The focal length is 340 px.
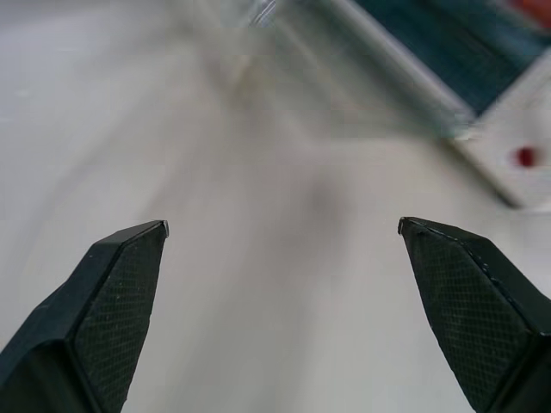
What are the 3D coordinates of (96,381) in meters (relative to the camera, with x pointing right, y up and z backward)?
(-0.032, -0.032, -0.061)

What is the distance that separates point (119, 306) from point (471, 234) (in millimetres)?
78

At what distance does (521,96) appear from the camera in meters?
0.184

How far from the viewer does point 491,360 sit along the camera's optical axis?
0.063 meters

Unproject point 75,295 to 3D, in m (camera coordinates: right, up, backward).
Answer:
(-0.036, -0.016, -0.061)

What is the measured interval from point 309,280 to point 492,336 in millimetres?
96

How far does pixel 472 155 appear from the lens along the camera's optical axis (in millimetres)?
211

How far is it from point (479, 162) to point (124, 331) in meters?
0.218

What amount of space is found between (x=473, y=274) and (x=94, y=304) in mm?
73

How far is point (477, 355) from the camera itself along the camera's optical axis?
6.6cm

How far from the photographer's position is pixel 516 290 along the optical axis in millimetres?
61

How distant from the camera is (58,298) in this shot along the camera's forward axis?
6.1cm

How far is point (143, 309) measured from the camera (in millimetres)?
81

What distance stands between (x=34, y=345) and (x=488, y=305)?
7.9cm

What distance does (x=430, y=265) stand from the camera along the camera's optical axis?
0.085 metres

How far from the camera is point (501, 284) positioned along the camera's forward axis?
0.062m

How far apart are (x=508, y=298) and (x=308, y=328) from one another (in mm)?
90

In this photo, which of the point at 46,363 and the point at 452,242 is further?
the point at 452,242

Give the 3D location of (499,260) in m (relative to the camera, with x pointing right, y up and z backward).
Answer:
(0.046, -0.011, -0.068)
